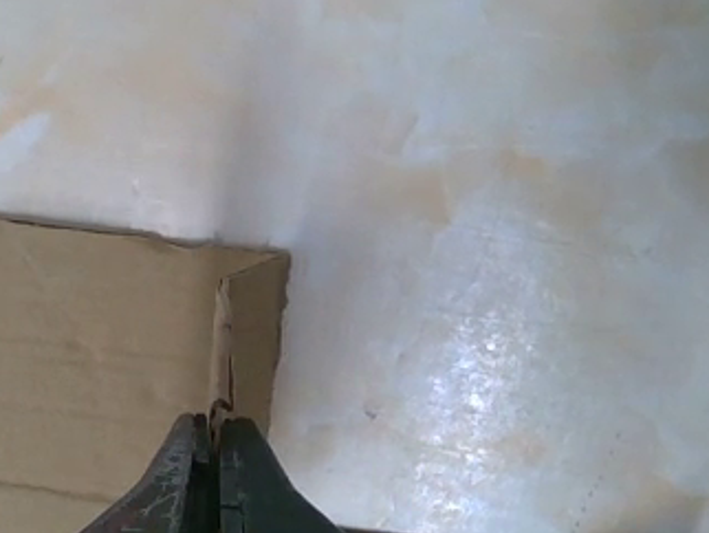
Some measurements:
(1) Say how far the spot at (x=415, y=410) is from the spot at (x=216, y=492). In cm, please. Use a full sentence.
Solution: The actual distance between the spot at (x=415, y=410) and the spot at (x=216, y=492) is close to 8.6 cm.
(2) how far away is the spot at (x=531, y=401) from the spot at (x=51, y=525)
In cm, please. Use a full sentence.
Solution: The estimated distance from the spot at (x=531, y=401) to the spot at (x=51, y=525) is 10.8 cm.
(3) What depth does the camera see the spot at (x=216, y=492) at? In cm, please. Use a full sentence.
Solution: The estimated depth of the spot at (x=216, y=492) from the camera is 10.5 cm.
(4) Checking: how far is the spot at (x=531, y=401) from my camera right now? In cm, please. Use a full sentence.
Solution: The spot at (x=531, y=401) appears at a camera distance of 18.7 cm.
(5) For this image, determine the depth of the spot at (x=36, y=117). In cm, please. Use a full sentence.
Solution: The camera sees the spot at (x=36, y=117) at a depth of 16.7 cm.
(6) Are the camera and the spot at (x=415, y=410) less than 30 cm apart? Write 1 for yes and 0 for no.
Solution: 1
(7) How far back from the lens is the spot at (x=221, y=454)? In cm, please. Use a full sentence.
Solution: The image puts the spot at (x=221, y=454) at a depth of 11.8 cm.
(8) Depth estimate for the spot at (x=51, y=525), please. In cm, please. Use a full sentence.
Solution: The camera is separated from the spot at (x=51, y=525) by 18.2 cm.
